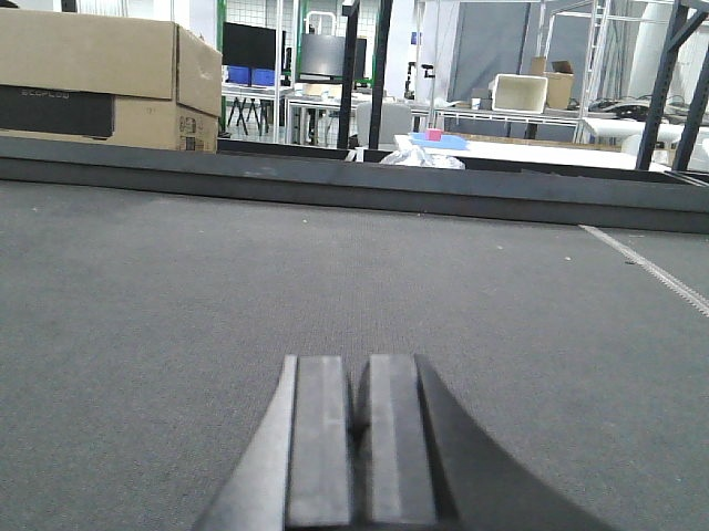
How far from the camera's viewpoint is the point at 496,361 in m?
0.486

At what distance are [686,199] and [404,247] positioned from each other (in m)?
0.551

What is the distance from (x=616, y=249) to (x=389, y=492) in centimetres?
85.1

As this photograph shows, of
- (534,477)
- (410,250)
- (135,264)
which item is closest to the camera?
(534,477)

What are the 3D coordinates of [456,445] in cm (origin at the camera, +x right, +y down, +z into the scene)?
(1.6, 3.1, 8.7)

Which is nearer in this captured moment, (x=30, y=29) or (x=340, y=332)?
(x=340, y=332)

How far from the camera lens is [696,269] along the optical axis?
0.773m

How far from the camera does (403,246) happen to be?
0.783 m

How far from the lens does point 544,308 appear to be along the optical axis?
1.981 feet

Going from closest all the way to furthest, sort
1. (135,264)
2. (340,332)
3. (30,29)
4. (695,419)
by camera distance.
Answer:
1. (695,419)
2. (340,332)
3. (135,264)
4. (30,29)

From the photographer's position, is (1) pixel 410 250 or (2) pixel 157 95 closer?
(1) pixel 410 250

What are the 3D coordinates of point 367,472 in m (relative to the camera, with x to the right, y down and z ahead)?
(0.002, 0.035, 0.085)

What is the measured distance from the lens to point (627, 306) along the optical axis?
0.623 metres

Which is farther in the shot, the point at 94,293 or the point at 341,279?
the point at 341,279

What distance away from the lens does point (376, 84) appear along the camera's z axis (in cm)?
183.7

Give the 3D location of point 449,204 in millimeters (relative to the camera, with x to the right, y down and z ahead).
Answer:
(168, -77, 963)

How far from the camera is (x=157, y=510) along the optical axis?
11.90 inches

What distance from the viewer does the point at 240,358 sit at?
1.511 feet

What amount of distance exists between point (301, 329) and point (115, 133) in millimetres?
629

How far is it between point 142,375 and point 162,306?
12.4 cm

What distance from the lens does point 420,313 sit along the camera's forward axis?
1.876 feet

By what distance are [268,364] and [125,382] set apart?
0.356 ft

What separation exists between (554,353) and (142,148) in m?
0.745
